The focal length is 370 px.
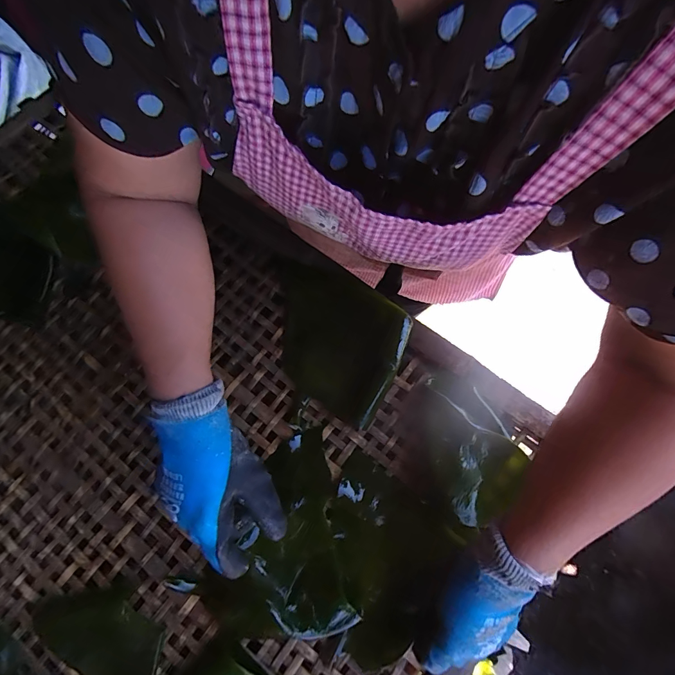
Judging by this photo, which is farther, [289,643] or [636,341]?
[289,643]

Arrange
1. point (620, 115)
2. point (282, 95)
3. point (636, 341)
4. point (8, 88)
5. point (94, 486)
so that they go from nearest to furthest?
point (620, 115) < point (282, 95) < point (636, 341) < point (94, 486) < point (8, 88)

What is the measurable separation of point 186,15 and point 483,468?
46.2 centimetres

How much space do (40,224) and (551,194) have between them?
23.79 inches

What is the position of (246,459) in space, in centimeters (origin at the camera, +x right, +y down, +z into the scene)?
(-7.9, 10.6, 32.2)

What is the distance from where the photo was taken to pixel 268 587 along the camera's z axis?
1.295 feet

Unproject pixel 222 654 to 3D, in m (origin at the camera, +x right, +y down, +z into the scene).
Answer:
(-0.116, 0.319, 0.373)

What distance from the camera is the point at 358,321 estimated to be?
467 millimetres

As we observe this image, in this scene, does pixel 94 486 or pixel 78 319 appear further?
pixel 78 319

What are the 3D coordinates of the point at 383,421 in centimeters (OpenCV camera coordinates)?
(5.5, 10.1, 44.5)

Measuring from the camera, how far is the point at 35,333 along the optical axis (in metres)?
0.49

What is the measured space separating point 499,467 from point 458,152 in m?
0.34

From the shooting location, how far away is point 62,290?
1.665 feet

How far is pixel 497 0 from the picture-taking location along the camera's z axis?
156mm

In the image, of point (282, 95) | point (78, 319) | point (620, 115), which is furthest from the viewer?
point (78, 319)

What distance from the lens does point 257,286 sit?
507 millimetres

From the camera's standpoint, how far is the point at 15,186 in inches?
22.25

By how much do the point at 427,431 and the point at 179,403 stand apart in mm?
281

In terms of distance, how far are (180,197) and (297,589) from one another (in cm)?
41.3

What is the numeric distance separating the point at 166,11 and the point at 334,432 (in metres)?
0.39

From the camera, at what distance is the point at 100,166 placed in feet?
0.95

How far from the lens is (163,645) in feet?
1.27

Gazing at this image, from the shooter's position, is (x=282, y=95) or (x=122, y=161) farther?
(x=122, y=161)
